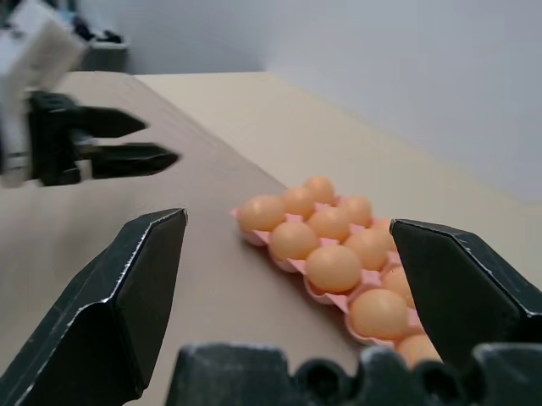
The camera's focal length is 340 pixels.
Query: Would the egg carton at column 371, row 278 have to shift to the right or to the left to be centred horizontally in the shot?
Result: left
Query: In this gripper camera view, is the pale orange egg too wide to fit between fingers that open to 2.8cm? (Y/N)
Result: Y.
